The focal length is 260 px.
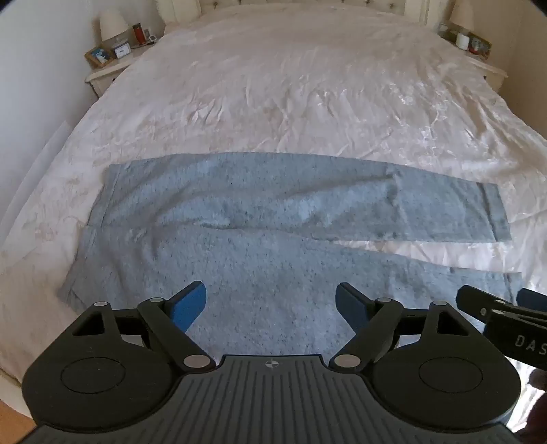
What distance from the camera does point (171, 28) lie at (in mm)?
1108

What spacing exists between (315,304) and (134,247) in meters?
0.298

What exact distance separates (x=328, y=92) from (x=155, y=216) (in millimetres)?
525

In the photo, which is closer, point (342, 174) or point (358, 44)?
point (342, 174)

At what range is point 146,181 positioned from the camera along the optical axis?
45.9cm

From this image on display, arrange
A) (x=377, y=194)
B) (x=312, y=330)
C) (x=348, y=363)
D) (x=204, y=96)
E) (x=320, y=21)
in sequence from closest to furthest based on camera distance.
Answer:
(x=348, y=363) → (x=312, y=330) → (x=377, y=194) → (x=204, y=96) → (x=320, y=21)

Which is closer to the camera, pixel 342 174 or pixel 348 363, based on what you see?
pixel 348 363

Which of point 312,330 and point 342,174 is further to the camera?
point 342,174

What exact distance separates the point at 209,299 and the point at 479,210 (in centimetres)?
51.7

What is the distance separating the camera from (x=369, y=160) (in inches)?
17.88

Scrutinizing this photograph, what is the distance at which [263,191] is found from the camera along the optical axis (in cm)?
43.4

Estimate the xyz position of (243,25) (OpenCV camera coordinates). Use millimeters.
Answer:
(-137, -1023, 936)

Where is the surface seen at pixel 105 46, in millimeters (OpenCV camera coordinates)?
(-1183, -1328, 1141)

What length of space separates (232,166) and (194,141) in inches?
5.32

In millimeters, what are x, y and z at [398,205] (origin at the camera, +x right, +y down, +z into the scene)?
(217, -48, 397)

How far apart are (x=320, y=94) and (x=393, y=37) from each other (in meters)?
0.797

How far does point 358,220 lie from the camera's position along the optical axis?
0.390 metres

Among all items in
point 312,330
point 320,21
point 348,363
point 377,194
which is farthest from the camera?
point 320,21

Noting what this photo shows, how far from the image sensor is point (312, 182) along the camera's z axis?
0.437 meters

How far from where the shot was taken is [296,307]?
32.9 cm

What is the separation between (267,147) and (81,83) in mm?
1716

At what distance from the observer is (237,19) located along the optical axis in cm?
98.1

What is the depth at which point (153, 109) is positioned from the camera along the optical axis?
2.004 feet
